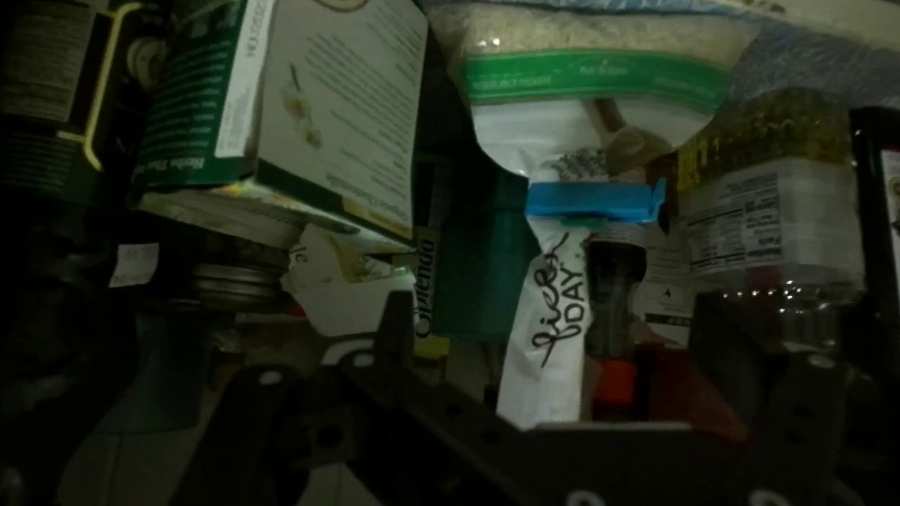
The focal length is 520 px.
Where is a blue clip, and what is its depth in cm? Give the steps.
Position in the image: (616, 201)
Edges: (525, 205), (664, 199)
Size in pixels = sqrt((664 - 525)**2 + (205 - 199)**2) = 139 px
Real size ~ 5.7 cm
Distance = focal length * real size / size in pixels = 520 * 5.7 / 139 = 21.3 cm
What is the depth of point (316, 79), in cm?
17.1
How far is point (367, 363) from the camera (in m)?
0.113
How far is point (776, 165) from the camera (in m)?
0.260
